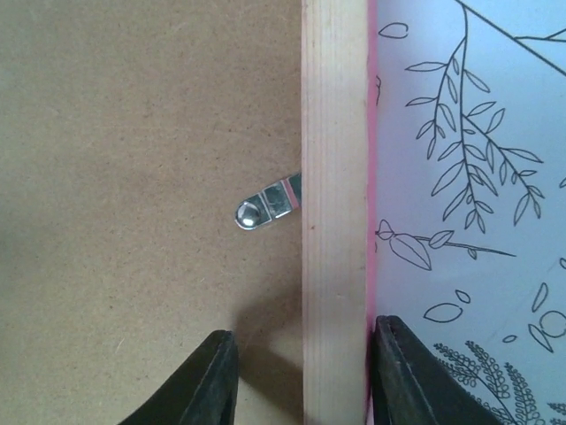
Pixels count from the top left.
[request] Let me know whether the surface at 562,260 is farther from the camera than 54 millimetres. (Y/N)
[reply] Y.
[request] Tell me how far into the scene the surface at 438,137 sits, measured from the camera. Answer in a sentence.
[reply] The surface at 438,137 appears at a camera distance of 92 millimetres.
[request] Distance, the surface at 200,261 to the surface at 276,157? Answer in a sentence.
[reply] The straight-line distance between the surface at 200,261 and the surface at 276,157 is 34 millimetres.
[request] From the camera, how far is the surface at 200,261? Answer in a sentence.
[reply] The surface at 200,261 sits 101 millimetres from the camera.
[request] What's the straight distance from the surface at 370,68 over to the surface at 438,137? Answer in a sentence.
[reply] The surface at 370,68 and the surface at 438,137 sit about 23 millimetres from each other.
